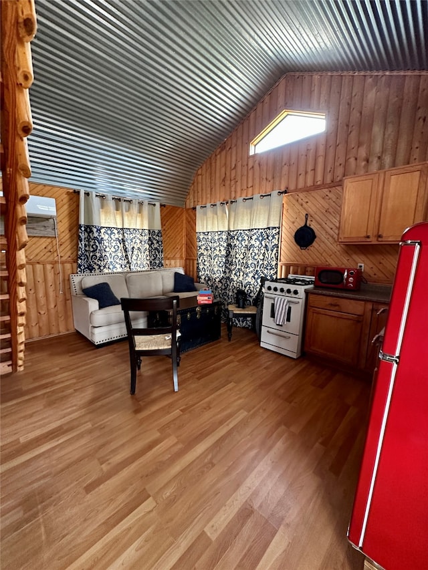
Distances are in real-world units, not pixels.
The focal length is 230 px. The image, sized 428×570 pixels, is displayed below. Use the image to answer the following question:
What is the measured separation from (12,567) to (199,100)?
461 centimetres

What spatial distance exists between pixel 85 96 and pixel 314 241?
3490 mm

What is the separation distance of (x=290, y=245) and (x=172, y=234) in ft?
9.00

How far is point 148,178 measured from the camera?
4316 mm

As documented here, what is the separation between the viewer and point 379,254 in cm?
284

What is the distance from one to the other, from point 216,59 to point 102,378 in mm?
3981

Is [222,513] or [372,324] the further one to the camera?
[372,324]

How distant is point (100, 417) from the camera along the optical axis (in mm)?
1944

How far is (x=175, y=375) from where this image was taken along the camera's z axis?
90.7 inches

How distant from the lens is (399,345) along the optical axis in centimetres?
86

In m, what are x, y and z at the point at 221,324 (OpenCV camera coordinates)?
(0.15, 0.77, 4.49)

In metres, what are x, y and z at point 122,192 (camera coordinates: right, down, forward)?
(-1.71, -1.72, 4.30)

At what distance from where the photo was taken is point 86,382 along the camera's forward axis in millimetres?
2455

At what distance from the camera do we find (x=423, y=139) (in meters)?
2.52

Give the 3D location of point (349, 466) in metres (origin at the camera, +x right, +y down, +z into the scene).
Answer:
(0.91, 1.21, 1.54)

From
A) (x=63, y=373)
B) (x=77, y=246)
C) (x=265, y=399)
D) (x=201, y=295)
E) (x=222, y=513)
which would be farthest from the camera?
(x=77, y=246)

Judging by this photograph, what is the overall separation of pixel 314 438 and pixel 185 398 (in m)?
1.13

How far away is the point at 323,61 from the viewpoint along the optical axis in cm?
288

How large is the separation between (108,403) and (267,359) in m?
1.90

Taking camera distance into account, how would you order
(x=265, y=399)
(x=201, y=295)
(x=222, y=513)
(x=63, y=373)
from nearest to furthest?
(x=222, y=513) → (x=265, y=399) → (x=63, y=373) → (x=201, y=295)

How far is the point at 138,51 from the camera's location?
2504mm

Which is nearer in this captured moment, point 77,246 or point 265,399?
point 265,399
